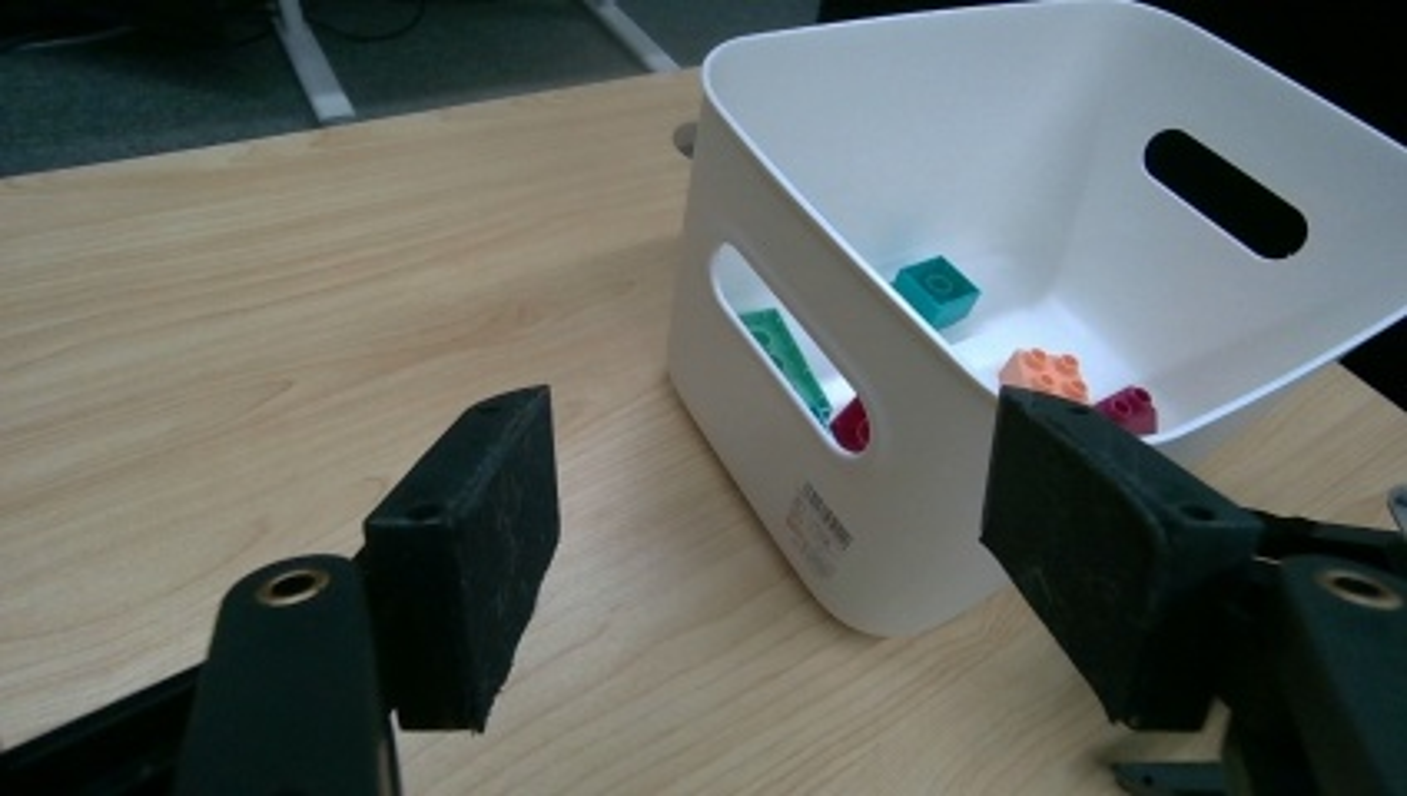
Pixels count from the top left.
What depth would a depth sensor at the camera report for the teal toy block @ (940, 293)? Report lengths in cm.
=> 36.7 centimeters
